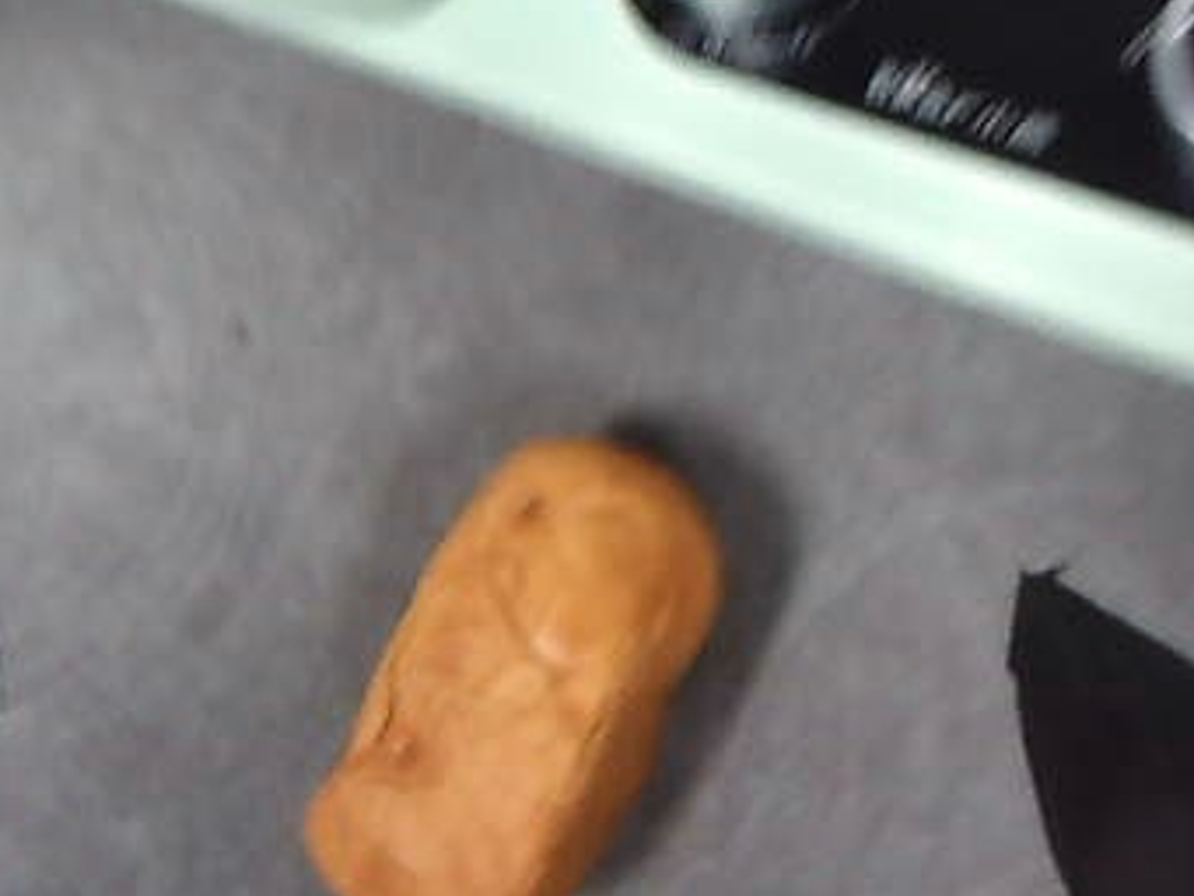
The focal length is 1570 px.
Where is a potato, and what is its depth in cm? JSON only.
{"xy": [523, 687], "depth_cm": 26.4}
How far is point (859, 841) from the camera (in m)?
0.282
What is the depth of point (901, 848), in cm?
28.0
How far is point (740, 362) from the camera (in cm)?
31.2
